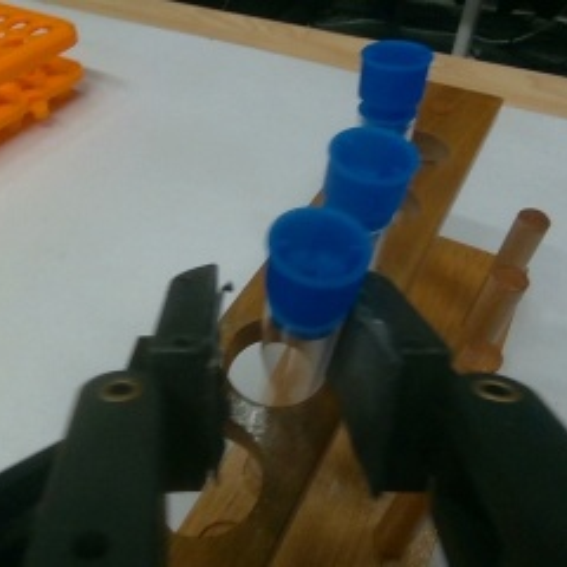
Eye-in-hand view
Q: How far do you reckon the small blue-capped tube at pixel (395, 60) is from the blue cap at pixel (320, 242)? Roughly is fine. Reply in plain English.
A: Close to 67 millimetres.
Q: What's the grasp width for the blue cap at pixel (320, 242)? Roughly is fine. Reply in plain English.
A: 13 millimetres or so.
Q: When you look at this photo, can you tell me which of the two, the blue cap at pixel (320, 242) or the small blue-capped tube at pixel (395, 60), is positioned farther away from the camera that took it? Reply in plain English.
A: Farther: the small blue-capped tube
